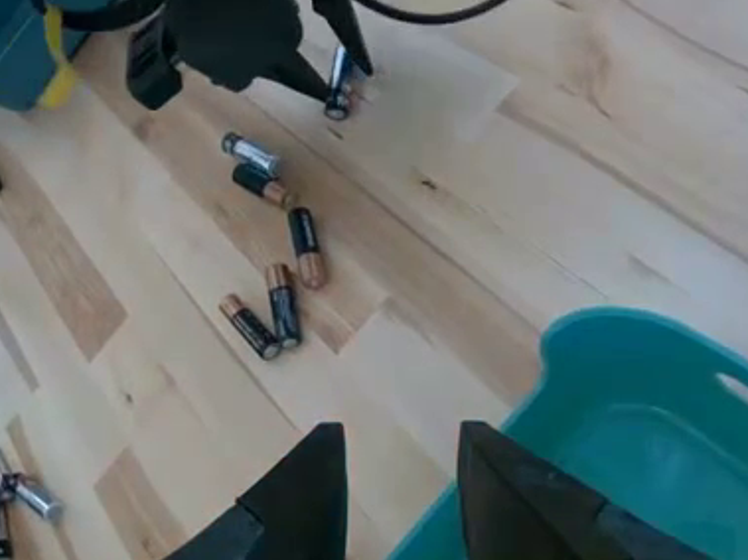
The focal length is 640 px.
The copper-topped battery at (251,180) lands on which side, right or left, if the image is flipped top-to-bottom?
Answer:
left
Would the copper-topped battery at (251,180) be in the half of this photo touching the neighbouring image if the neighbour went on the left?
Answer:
yes
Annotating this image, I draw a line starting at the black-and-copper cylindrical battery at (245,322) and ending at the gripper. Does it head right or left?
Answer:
right
